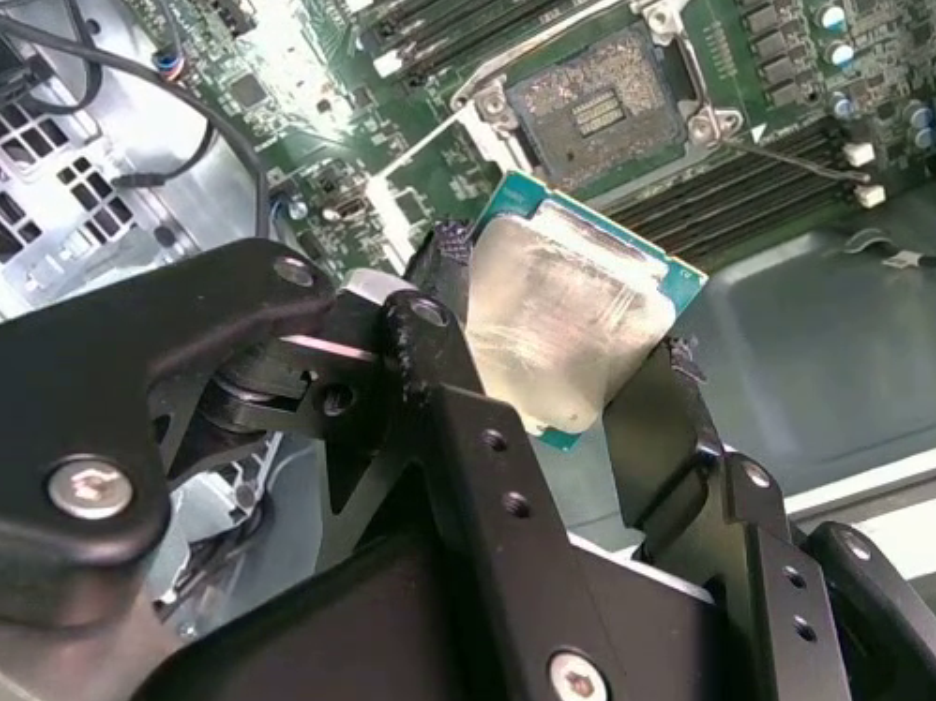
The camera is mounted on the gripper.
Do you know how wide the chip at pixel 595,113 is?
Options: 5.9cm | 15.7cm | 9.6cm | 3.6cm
5.9cm
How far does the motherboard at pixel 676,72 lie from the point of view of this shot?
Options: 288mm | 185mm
288mm
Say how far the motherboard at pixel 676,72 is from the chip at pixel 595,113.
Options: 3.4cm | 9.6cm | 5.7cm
3.4cm
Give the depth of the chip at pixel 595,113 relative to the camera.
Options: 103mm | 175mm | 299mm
299mm
